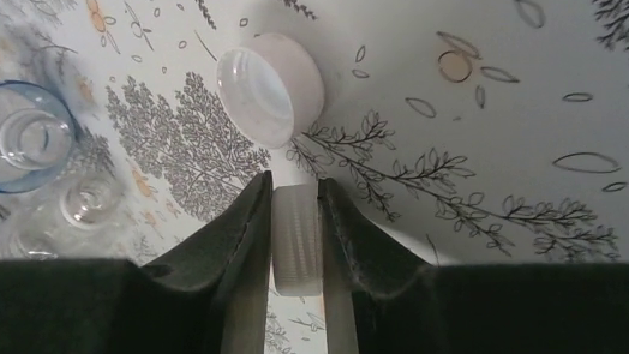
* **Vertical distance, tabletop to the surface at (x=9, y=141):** 43 millimeters.
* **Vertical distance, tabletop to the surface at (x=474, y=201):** 0 millimeters.
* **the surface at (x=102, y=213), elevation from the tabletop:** 17 millimeters.
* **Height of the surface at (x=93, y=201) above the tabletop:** 19 millimeters.
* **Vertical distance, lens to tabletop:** 91 millimeters.
